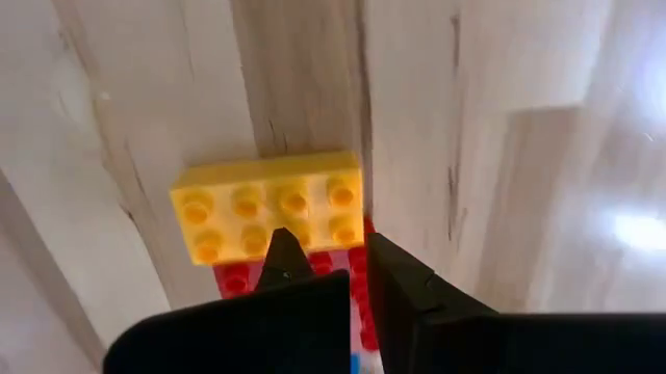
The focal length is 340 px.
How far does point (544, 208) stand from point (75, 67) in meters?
0.194

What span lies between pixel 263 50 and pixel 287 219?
0.058 metres

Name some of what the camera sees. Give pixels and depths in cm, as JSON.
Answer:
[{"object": "yellow block", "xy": [269, 208], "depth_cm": 11.7}]

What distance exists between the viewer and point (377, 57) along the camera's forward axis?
118 mm

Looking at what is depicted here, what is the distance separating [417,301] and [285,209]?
0.061 metres

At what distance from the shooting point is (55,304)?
145mm

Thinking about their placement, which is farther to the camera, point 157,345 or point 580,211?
point 580,211

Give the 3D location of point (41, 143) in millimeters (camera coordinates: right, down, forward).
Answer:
(-102, -15, 115)

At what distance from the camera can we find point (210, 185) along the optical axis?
0.112 meters

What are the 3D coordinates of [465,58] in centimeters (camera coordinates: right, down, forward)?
(4.6, -4.7, 12.2)

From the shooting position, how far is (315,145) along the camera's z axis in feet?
0.424

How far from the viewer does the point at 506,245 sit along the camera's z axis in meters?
0.166

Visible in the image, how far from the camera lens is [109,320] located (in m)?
0.154

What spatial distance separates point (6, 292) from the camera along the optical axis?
139 millimetres

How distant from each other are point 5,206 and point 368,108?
13.8 cm

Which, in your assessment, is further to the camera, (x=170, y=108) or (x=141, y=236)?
(x=141, y=236)

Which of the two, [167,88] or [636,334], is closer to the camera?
[636,334]

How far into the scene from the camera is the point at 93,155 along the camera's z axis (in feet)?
0.391
